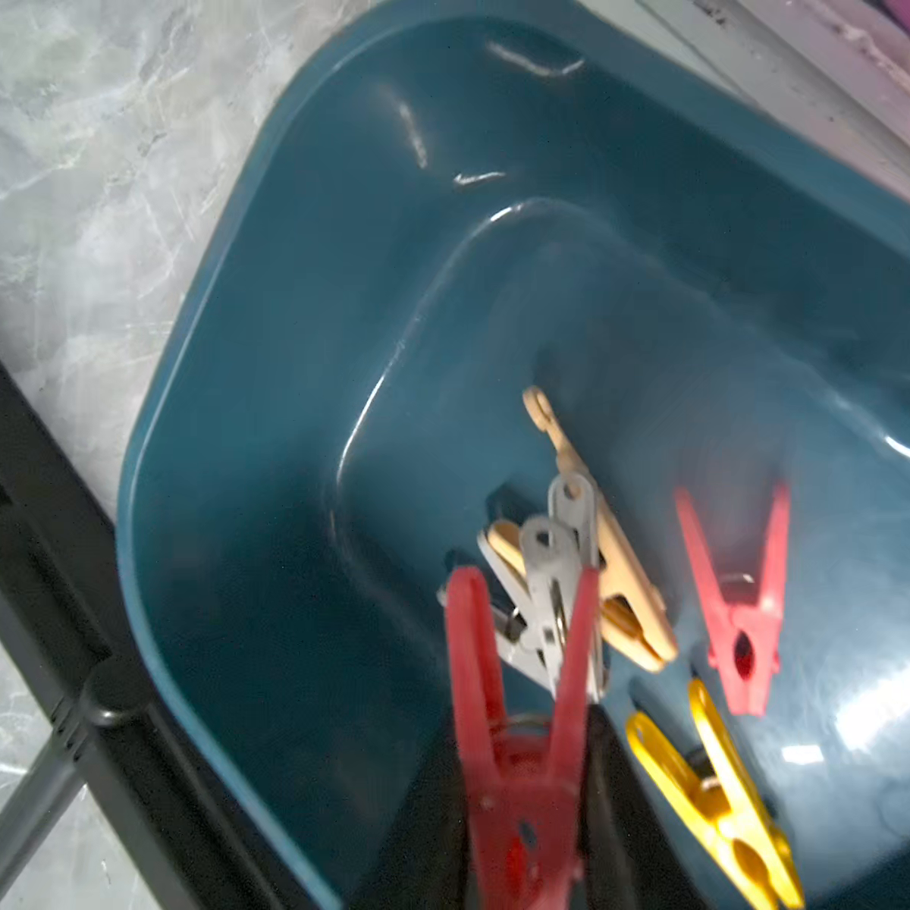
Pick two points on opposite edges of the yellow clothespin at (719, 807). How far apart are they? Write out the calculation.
Actual span ~ 2.0 cm
Opposite edges: (687, 825), (755, 789)
Span in the image = sqrt((755 - 687)**2 + (825 - 789)**2) = 77 px
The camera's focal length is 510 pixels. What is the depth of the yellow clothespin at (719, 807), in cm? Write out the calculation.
Distance = focal length * actual span / span in the image = 510 * 2.0 / 77 = 13.2 cm
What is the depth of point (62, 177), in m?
0.215
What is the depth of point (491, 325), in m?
0.150
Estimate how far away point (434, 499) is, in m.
0.164
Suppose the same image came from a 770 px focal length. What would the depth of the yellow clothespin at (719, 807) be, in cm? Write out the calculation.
Distance = focal length * actual span / span in the image = 770 * 2.0 / 77 = 20.0 cm
